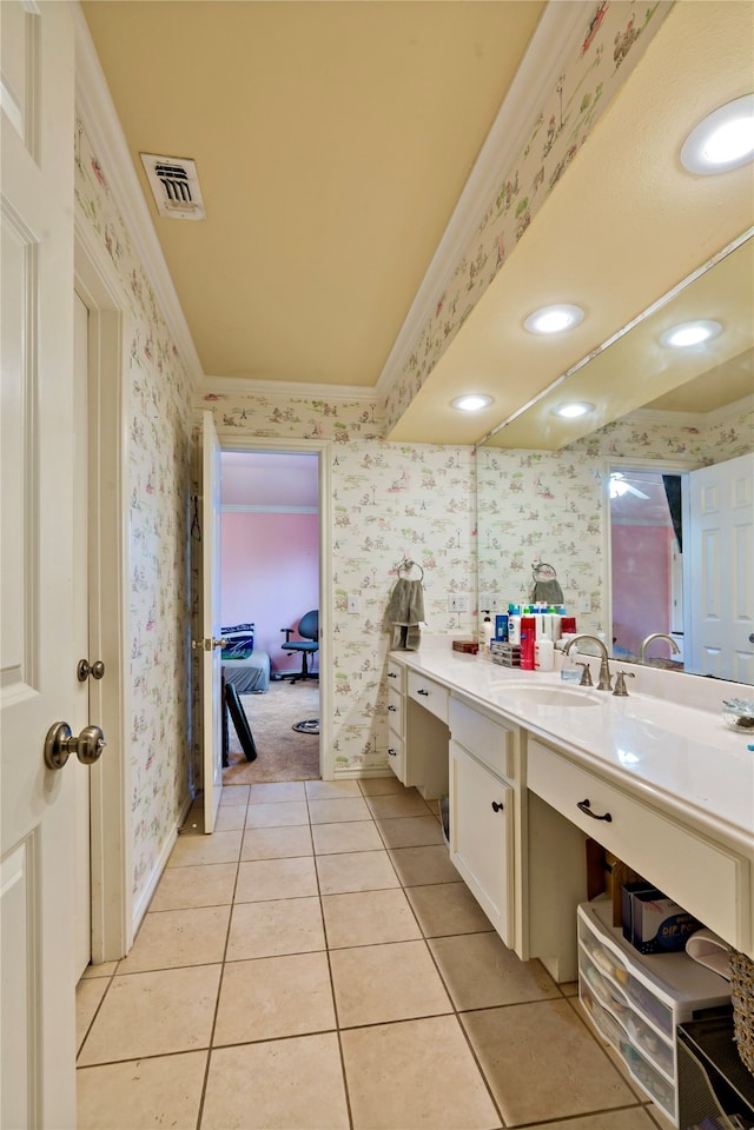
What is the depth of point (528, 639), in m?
2.459
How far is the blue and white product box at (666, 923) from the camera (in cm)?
125.9
